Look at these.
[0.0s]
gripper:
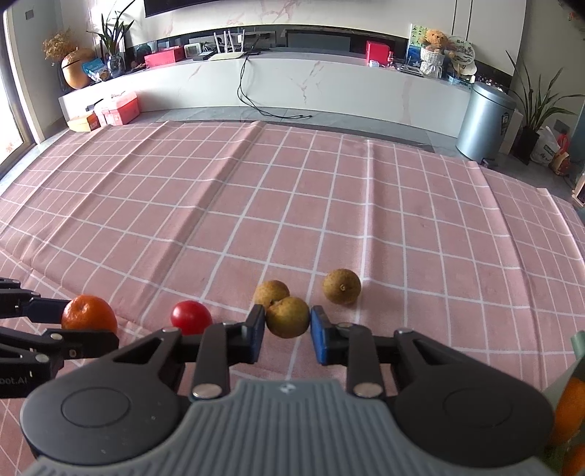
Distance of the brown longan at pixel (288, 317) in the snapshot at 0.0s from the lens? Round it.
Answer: About 13 cm
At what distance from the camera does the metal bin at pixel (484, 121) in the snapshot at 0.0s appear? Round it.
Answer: About 99 cm
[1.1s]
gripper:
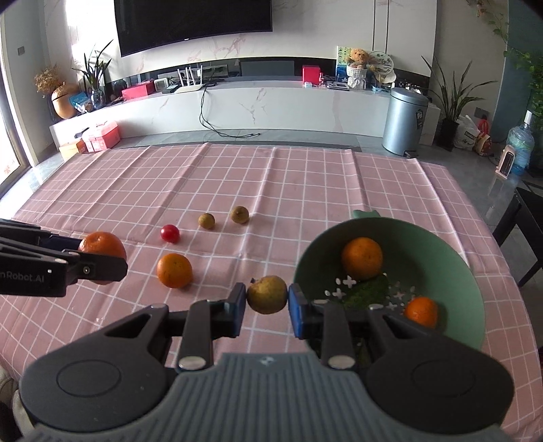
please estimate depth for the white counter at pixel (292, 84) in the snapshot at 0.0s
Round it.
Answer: About 133 cm
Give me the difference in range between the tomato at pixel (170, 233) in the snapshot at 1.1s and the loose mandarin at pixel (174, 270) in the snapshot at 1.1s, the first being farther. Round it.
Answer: About 7 cm
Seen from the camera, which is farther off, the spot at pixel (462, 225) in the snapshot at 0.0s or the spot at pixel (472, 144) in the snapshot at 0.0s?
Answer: The spot at pixel (472, 144) in the snapshot at 0.0s
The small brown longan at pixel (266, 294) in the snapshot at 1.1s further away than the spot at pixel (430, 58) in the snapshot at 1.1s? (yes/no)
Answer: No
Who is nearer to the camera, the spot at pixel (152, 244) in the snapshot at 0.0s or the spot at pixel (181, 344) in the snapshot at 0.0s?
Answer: The spot at pixel (181, 344) in the snapshot at 0.0s
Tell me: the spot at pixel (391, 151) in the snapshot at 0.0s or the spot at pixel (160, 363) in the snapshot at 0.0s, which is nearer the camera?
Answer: The spot at pixel (160, 363) in the snapshot at 0.0s
